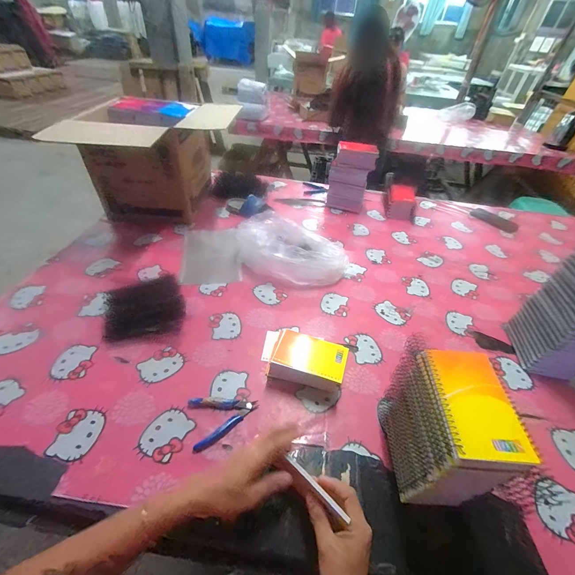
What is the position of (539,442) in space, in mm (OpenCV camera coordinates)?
(457, 281, 508)

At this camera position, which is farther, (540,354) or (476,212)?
(476,212)

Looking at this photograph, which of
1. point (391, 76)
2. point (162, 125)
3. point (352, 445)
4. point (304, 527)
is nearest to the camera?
point (304, 527)

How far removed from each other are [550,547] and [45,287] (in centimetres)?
109.8

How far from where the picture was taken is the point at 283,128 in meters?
1.958

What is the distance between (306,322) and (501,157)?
2253 mm

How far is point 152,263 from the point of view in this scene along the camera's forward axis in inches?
32.17

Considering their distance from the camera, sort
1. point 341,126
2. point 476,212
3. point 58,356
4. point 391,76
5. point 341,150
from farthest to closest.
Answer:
point 341,126 > point 391,76 > point 476,212 > point 341,150 > point 58,356

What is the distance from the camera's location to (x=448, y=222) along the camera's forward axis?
1098mm

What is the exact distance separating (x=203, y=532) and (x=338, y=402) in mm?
287

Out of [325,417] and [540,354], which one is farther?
[540,354]

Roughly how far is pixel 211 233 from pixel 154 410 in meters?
0.550

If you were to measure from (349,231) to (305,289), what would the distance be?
1.188 ft

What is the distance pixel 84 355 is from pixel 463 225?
49.11 inches

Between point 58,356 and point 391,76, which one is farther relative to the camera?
point 391,76

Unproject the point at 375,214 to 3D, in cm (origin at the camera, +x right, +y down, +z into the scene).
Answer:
(34.9, -28.8, 111.4)

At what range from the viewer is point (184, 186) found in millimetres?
893

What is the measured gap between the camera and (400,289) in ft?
2.615

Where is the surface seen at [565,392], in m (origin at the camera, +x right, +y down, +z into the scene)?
(0.589, 0.222, 0.594)

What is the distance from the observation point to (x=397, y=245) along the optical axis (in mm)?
965

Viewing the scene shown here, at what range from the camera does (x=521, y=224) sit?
1.114 meters

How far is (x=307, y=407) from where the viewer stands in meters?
0.531

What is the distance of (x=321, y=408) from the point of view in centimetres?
53.2
